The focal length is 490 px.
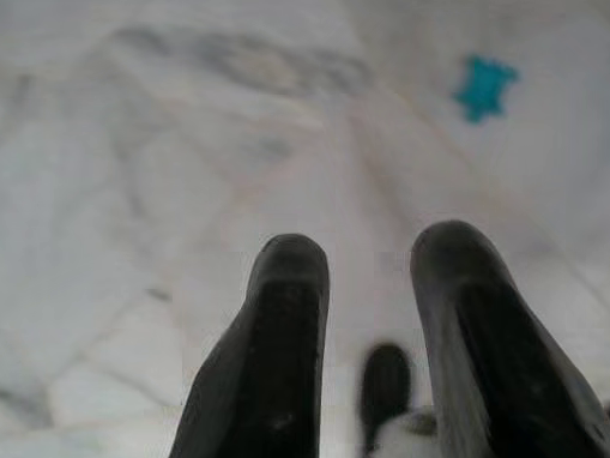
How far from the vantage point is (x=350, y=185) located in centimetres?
65.6

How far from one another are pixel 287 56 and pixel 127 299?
0.408m

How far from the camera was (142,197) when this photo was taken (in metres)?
0.713

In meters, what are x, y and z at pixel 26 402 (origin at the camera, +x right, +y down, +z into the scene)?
(-0.379, 0.238, 0.687)

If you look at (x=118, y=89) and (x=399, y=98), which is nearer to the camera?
(x=399, y=98)

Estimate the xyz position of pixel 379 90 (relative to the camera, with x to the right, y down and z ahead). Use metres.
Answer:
(0.104, -0.192, 0.669)

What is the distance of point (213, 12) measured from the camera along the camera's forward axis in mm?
769

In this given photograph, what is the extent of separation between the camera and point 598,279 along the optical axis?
61.7 centimetres

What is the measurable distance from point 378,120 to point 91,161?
44.4 centimetres

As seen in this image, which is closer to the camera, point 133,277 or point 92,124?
point 133,277

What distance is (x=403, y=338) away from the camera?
2.073ft

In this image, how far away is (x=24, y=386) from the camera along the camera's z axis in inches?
27.16

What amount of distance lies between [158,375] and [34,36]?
0.616 m

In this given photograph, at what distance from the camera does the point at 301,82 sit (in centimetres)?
68.7

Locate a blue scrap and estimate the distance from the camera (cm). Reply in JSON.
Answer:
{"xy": [485, 88], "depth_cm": 64.5}

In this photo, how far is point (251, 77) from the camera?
0.708 metres

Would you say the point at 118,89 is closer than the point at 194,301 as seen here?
No

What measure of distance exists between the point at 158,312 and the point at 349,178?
12.52 inches
